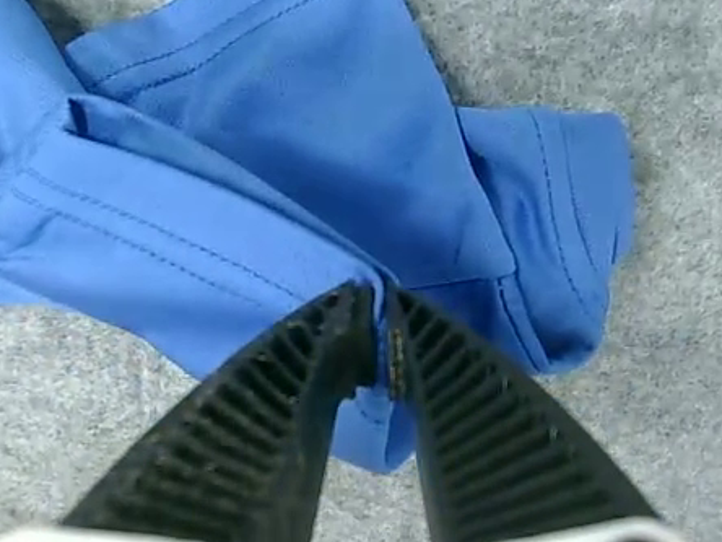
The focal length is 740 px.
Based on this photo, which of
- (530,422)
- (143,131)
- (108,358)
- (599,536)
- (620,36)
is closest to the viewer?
(599,536)

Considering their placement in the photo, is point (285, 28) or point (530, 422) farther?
point (285, 28)

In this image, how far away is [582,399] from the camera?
0.251 meters

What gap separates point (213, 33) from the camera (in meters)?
0.192

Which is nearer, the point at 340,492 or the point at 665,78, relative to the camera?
the point at 665,78

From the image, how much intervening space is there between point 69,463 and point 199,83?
5.73 inches

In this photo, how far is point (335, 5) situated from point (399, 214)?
57 millimetres

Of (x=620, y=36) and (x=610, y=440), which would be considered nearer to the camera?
(x=620, y=36)

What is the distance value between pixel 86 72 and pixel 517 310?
12.9 centimetres

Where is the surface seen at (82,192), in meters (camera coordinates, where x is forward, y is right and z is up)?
(0.177, -0.066, 0.019)

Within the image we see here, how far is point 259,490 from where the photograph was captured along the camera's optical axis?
0.302ft

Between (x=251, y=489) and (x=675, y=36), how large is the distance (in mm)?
172

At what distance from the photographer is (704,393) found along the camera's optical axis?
0.249 metres

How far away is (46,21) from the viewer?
20.0 cm

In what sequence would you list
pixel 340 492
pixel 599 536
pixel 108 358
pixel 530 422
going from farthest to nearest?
pixel 340 492, pixel 108 358, pixel 530 422, pixel 599 536

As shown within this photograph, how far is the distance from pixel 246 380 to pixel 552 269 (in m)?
0.112

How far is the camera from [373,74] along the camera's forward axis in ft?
0.631

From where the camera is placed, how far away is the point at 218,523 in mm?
87

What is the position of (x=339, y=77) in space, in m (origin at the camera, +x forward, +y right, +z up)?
(0.193, -0.006, 0.051)

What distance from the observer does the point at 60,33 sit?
201 mm

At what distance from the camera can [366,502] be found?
271 millimetres

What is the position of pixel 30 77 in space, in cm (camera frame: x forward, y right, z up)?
(18.3, -8.1, 4.8)

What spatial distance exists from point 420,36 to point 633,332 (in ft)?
0.396
